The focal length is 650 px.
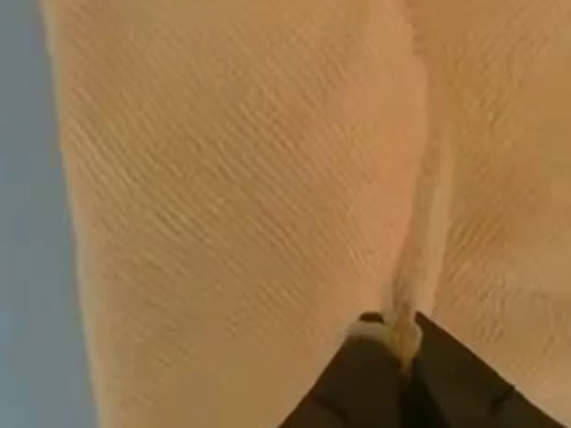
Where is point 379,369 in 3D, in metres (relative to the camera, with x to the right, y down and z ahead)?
(0.012, 0.020, 0.081)

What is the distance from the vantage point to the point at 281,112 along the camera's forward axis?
0.129m

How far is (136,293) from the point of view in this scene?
0.458 feet

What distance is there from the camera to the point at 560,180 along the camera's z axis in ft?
0.453

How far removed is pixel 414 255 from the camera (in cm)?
13.7

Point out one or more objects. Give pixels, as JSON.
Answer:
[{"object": "orange towel", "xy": [410, 307]}]

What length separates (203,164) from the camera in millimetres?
133

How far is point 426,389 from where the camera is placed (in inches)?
2.92

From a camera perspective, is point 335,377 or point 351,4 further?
point 351,4

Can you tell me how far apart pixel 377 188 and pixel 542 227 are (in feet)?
0.128

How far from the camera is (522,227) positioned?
5.48 inches

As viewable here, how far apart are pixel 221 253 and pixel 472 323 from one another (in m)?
0.058

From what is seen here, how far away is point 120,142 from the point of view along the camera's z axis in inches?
5.24

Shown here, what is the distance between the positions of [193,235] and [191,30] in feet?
0.135

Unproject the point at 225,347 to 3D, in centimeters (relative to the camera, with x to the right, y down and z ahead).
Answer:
(-1.3, 2.9, 14.2)

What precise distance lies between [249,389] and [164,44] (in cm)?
7.5

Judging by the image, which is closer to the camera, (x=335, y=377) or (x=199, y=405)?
(x=335, y=377)
